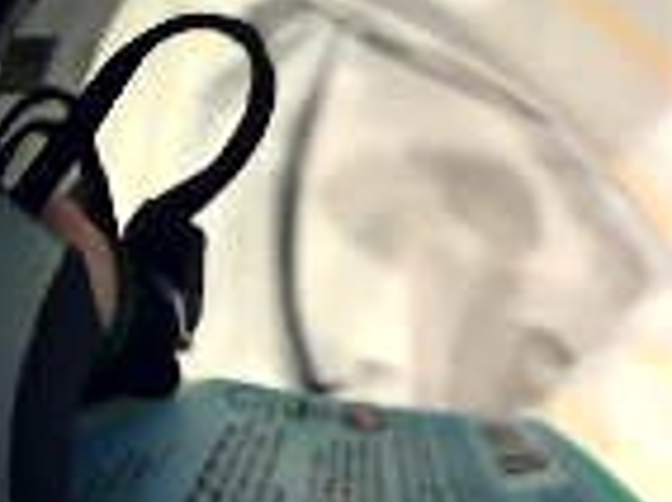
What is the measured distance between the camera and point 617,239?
136 millimetres

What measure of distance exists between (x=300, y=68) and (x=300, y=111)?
2.9cm

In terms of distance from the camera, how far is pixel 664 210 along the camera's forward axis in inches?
5.02

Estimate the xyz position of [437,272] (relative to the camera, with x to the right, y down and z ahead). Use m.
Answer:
(0.055, 0.012, 0.195)

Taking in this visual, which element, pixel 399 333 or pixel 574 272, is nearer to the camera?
pixel 574 272

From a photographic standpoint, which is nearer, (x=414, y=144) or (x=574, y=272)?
(x=574, y=272)

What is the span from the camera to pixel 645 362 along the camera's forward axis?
13.9 centimetres

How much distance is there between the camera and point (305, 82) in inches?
9.05

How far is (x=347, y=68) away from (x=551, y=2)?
126 mm

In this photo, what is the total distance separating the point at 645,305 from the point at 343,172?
18.9 cm

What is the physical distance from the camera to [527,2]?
0.161 meters

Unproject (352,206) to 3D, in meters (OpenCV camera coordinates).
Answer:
(0.009, -0.027, 0.222)

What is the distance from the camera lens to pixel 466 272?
0.185 m

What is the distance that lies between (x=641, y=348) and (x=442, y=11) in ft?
0.768

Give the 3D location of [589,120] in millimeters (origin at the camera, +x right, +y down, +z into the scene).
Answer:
(124, -73, 148)

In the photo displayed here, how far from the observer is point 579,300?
0.149m

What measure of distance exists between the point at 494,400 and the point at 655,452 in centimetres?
11.2

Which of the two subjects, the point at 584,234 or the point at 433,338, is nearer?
the point at 584,234

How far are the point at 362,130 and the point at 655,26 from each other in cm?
17.9

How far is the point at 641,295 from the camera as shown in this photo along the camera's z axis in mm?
132

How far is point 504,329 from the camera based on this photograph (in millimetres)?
174
